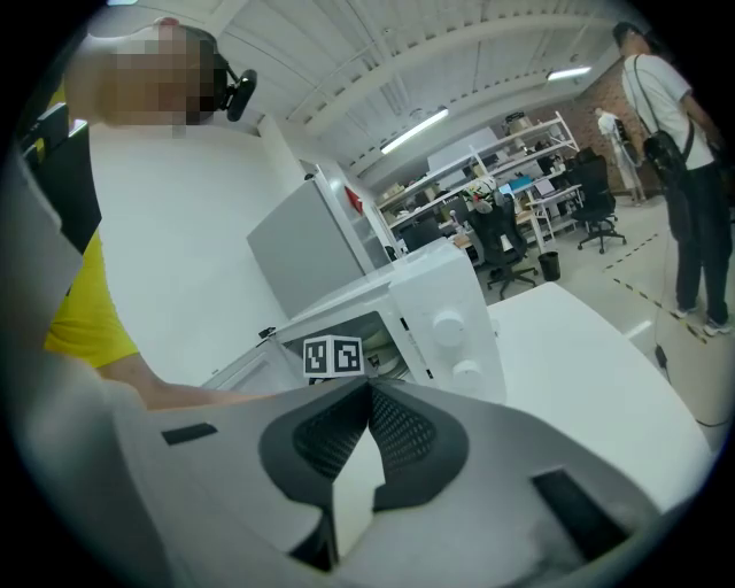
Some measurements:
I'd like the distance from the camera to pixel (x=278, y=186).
I'd estimate 133 centimetres.
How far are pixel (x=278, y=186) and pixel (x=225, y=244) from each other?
Around 85 centimetres, point to point.
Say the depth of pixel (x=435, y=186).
It's roughly 297 centimetres from the lens.
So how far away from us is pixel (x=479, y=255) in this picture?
Its depth is about 178 centimetres.
